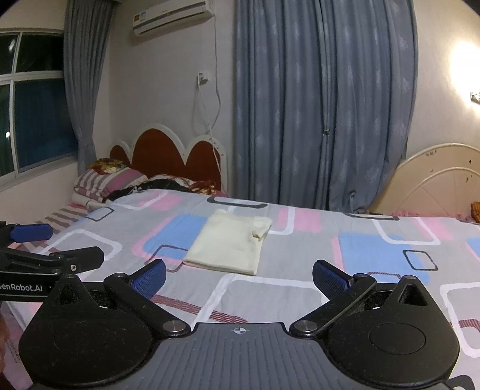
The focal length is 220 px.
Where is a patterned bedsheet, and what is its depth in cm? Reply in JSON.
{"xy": [149, 225], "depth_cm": 68.7}
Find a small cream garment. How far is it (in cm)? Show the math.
Pixel: (229, 241)
Edges: (197, 236), (261, 247)
Apparent size = sqrt((261 - 197)^2 + (247 - 236)^2) = 65 px
Physical size ≈ 17.5 cm
Depth = focal length * physical size / apparent size = 220 * 17.5 / 65 = 59.2 cm
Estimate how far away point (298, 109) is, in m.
1.420
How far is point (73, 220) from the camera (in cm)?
133.6
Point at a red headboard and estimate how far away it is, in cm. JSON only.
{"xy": [157, 152], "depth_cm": 188.5}
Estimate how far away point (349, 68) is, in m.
1.188
